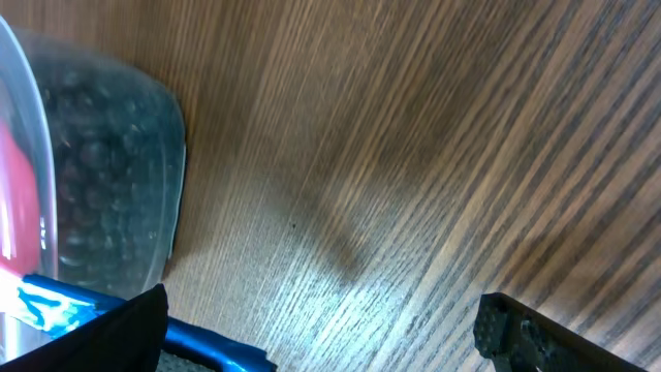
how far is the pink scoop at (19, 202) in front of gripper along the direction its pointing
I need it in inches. About 0.5in.
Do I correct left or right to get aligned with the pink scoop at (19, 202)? Left, no doubt.
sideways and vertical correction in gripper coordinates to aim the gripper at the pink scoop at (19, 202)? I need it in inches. Move 3.5in left and 1.0in up.
